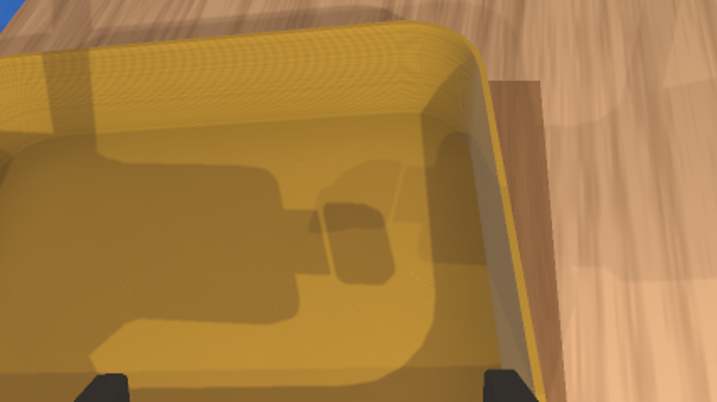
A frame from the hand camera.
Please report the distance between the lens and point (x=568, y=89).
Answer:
380 millimeters.
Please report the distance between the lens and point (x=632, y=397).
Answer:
275 millimeters.
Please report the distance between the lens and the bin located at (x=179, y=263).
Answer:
330 millimeters.
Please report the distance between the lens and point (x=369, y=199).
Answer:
343 millimeters.
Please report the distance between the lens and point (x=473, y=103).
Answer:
322 millimeters.
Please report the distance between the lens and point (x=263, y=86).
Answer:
358 millimeters.
